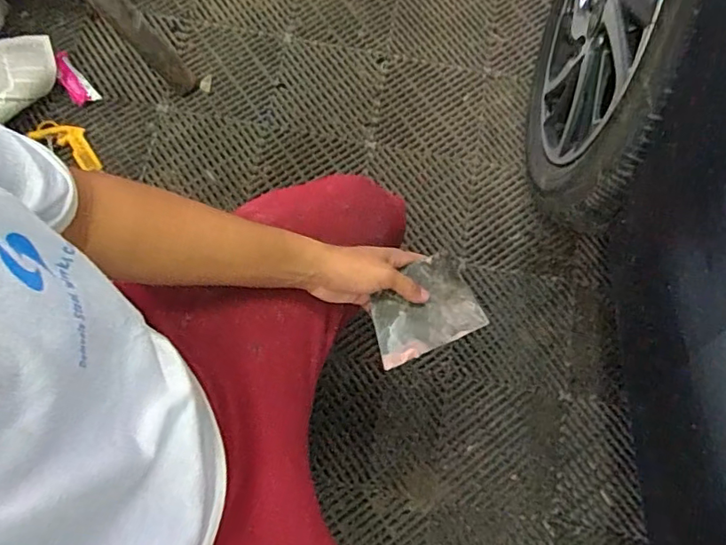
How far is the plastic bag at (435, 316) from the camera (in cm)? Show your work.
Edges: (375, 331), (471, 288)
Real size ≈ 12.0 cm
Size in pixels = √((471 − 375)² + (331 − 288)²) = 105 px
Focal length ≈ 550 px
Depth = focal length × real size / size in pixels = 550 × 12.0 / 105 = 62.9 cm
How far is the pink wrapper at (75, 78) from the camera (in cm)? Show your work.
Edges: (57, 53), (96, 101)
Real size ≈ 11.7 cm
Size in pixels = √((96 − 57)² + (101 − 53)²) = 62 px
Depth = focal length × real size / size in pixels = 550 × 11.7 / 62 = 103.8 cm
